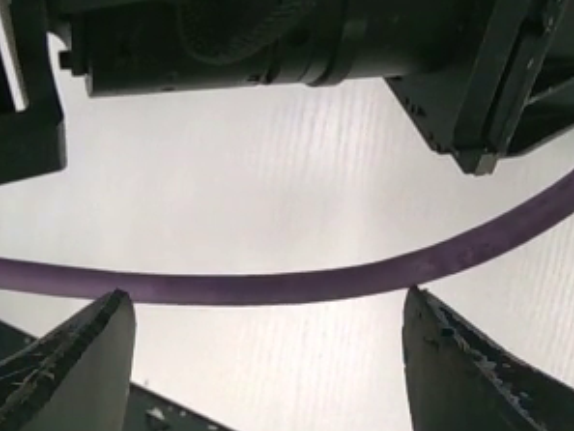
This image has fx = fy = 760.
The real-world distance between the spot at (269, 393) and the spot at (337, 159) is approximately 13.4 cm.
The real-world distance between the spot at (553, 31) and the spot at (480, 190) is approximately 13.6 cm.
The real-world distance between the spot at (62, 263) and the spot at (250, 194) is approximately 16.4 cm.
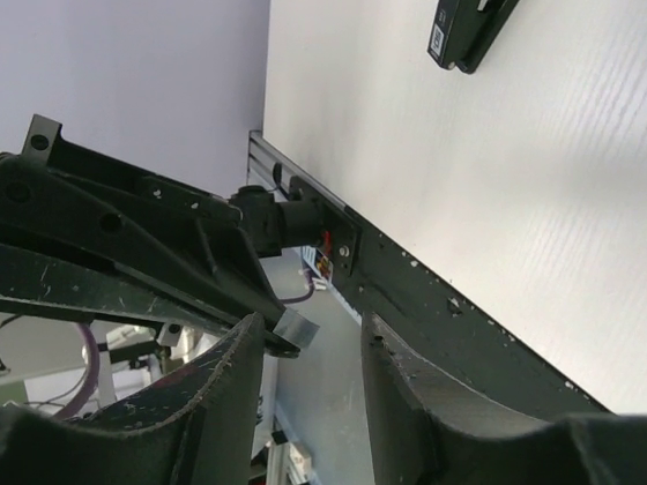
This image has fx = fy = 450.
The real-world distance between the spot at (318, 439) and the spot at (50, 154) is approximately 65.7 cm.
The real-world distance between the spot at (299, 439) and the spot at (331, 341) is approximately 26.5 cm.
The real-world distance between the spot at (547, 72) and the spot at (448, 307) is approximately 21.1 cm.
